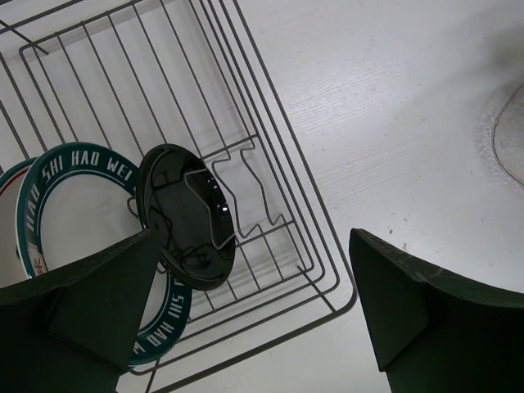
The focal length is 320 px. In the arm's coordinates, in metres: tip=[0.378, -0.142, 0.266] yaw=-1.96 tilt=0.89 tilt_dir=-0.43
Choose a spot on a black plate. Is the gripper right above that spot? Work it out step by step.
Black plate: at (187, 217)
Going straight down, the gripper lands at: (250, 214)
Error right in the picture ≈ -0.061 m
Error up in the picture ≈ 0.002 m
Picture right, in the arm's axes = (cos(yaw), sin(yaw)) = (cos(-1.96), sin(-1.96)) = (-0.379, -0.925)
Picture up, in the arm's axes = (-sin(yaw), cos(yaw)) = (0.925, -0.379)
Move = error right * picture right + error up * picture up = -0.061 * (-0.379, -0.925) + 0.002 * (0.925, -0.379) = (0.025, 0.056) m
Goal = tip + move = (0.378, -0.142) + (0.025, 0.056) = (0.403, -0.086) m
Distance to move = sqrt(0.025^2 + 0.056^2) = 0.061 m
Lined up (within 0.02 m)? 0.061 >= 0.02, so no
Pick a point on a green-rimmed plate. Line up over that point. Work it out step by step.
Green-rimmed plate: at (57, 205)
Going straight down, the gripper lands at: (250, 214)
Error right in the picture ≈ -0.150 m
Error up in the picture ≈ 0.015 m
Picture right, in the arm's axes = (cos(yaw), sin(yaw)) = (cos(-1.96), sin(-1.96)) = (-0.379, -0.925)
Picture up, in the arm's axes = (-sin(yaw), cos(yaw)) = (0.925, -0.379)
Move = error right * picture right + error up * picture up = -0.150 * (-0.379, -0.925) + 0.015 * (0.925, -0.379) = (0.071, 0.133) m
Goal = tip + move = (0.378, -0.142) + (0.071, 0.133) = (0.449, -0.009) m
Distance to move = sqrt(0.071^2 + 0.133^2) = 0.151 m
Already lined up (within 0.02 m)? 0.151 >= 0.02, so no
